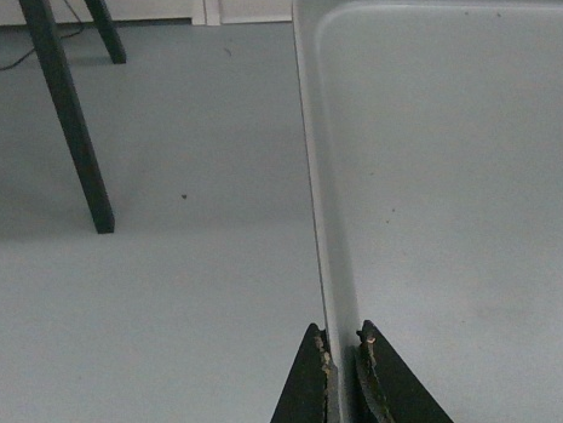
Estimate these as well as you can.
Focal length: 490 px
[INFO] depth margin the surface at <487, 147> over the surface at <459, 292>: 2.7 cm
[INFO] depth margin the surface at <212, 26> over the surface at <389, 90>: 136.3 cm
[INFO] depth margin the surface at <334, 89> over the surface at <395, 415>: 8.1 cm
